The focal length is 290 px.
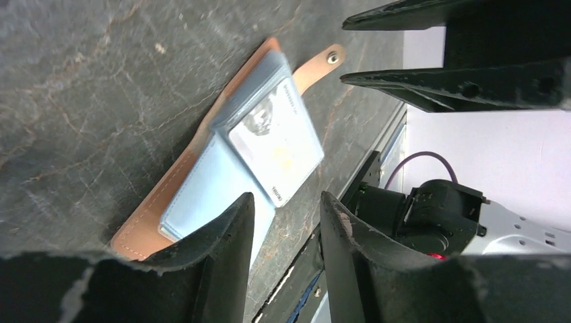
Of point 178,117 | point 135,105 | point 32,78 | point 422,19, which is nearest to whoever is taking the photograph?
point 32,78

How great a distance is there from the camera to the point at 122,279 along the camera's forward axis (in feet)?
0.127

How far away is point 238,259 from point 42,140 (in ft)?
0.276

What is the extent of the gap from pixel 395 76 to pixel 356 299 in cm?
15.2

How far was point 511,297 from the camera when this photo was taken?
3.0cm

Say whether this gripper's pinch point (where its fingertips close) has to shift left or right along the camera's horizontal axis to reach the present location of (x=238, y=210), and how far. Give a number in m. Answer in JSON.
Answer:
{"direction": "left", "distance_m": 0.018}

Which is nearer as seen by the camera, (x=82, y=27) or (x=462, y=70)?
(x=82, y=27)

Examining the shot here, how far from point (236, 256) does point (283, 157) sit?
0.113m

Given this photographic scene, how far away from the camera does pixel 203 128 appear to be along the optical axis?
0.162 meters

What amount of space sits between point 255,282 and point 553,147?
583mm

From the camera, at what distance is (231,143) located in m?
0.167

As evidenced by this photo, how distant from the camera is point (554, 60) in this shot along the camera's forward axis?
0.133m

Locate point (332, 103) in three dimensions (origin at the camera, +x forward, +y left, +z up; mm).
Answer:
(308, -45, 63)

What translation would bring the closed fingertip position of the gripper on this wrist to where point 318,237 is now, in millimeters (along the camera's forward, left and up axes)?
(194, -36, -69)

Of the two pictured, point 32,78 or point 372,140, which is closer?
point 32,78

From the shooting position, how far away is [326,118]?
304 mm

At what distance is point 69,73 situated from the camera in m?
0.109

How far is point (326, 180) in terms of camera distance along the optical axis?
0.333 metres

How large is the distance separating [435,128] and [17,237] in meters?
0.660

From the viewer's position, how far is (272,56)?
189 millimetres

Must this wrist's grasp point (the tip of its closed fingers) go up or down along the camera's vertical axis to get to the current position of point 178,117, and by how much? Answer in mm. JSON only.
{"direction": "up", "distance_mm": 42}

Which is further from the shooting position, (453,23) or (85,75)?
(453,23)

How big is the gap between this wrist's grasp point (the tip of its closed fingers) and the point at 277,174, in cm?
6.0

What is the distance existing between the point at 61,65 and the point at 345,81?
158 mm

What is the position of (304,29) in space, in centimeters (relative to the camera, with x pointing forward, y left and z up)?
(23.7, -1.1, 10.8)

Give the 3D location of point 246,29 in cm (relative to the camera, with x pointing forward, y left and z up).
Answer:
(18.2, 2.8, 8.3)

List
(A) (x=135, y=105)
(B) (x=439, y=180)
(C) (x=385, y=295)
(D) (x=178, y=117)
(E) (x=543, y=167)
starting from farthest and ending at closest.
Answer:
(E) (x=543, y=167) → (B) (x=439, y=180) → (D) (x=178, y=117) → (A) (x=135, y=105) → (C) (x=385, y=295)
